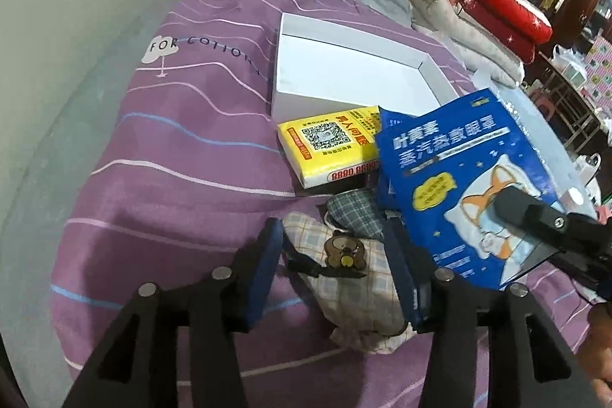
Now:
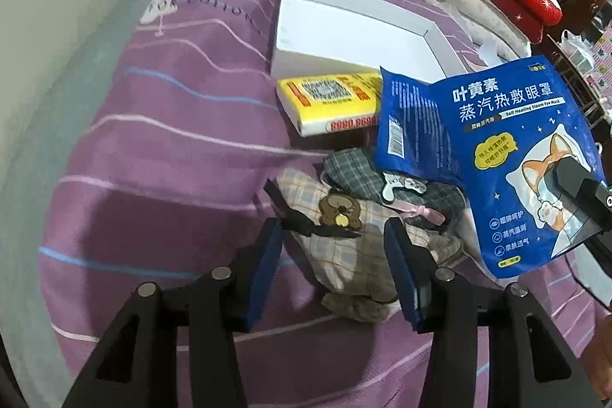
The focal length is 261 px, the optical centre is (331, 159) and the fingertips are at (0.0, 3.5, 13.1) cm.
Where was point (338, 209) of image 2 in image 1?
[343, 250]
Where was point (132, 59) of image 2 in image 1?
[135, 101]
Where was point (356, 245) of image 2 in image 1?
[362, 284]
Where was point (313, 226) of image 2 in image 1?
[319, 267]
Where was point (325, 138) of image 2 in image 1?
[327, 187]
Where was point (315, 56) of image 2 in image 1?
[315, 98]
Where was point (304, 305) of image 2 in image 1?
[313, 341]
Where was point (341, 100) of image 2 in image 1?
[341, 148]
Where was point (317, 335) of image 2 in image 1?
[326, 367]
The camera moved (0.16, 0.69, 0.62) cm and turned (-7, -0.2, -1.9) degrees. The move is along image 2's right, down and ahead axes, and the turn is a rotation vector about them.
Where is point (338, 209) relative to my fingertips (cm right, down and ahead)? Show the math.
Match in image 1: (343, 250)
Lens distortion: small
Corrected for the turn = (343, 250) rotated by (7, 0.2, 1.9) degrees = (341, 216)
Disparity in y = 216 − 209 = 7 px, too small to triangulate
Depth ≈ 13.7 cm
Right of the camera = (x − centre x) × depth / focal length = (338 − 331) × 13.7 / 261 = 0.4 cm
Down from the camera = (y − centre y) × depth / focal length = (209 − 159) × 13.7 / 261 = 2.6 cm
Offset = (right, down, depth) − fingertips = (0.4, 2.6, 13.7) − (0.0, 3.5, 13.1) = (0.4, -0.9, 0.6) cm
Between the fingers? maybe
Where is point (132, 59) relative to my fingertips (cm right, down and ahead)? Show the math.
Match in image 1: (135, 101)
Lens distortion: too large to triangulate
Depth ≈ 14.0 cm
Right of the camera ≈ -14.6 cm
Down from the camera ≈ -7.4 cm
Offset = (right, down, depth) − fingertips = (-14.6, -7.4, 14.0) − (0.0, 3.5, 13.1) = (-14.6, -10.9, 0.9) cm
Between the fingers? no
